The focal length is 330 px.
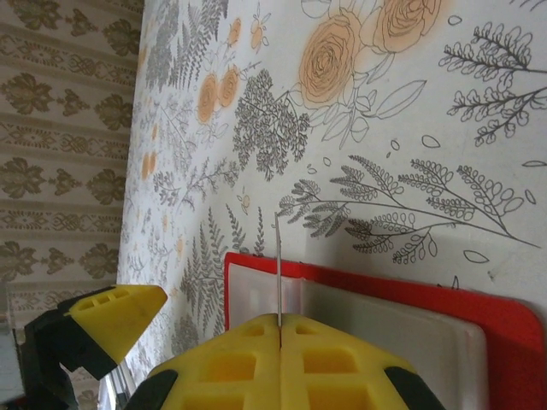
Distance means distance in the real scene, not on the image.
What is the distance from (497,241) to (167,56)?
0.410 m

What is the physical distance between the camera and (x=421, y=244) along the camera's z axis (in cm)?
10.4

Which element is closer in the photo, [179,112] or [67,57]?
[179,112]

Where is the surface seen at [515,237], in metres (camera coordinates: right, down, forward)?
(0.060, 0.008, 0.082)

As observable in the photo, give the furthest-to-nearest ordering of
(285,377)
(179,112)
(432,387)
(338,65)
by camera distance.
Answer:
(179,112)
(338,65)
(432,387)
(285,377)

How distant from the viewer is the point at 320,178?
146 mm

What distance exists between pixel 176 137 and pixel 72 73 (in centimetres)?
39.5

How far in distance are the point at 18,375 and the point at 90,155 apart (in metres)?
0.537

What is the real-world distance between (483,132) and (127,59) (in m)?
0.688

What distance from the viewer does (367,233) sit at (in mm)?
122

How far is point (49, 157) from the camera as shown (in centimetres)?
57.4

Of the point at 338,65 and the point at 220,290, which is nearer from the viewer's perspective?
the point at 338,65

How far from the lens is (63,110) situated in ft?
1.907

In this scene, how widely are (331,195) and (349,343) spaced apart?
0.250ft

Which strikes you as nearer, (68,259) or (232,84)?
(232,84)

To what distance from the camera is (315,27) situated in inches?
6.19

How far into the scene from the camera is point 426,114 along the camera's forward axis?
0.346ft

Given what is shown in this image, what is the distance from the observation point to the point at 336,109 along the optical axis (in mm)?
141

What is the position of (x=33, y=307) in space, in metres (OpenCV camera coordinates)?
(-0.422, 0.178, 0.574)

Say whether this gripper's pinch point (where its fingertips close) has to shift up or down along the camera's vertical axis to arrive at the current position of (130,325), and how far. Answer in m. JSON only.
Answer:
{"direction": "down", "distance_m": 0.054}

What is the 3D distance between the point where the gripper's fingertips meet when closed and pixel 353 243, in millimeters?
49

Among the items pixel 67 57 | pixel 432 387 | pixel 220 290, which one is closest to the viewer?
pixel 432 387

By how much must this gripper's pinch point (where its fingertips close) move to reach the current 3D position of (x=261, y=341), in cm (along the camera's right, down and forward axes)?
(-0.4, -0.5, -1.9)

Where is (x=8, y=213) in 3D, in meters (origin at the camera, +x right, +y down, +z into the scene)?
(-0.445, 0.015, 0.547)

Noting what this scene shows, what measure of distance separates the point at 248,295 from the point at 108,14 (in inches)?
26.00

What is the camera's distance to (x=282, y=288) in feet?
0.490

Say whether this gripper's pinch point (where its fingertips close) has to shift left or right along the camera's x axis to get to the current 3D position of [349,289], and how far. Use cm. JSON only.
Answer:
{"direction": "right", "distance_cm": 2.5}
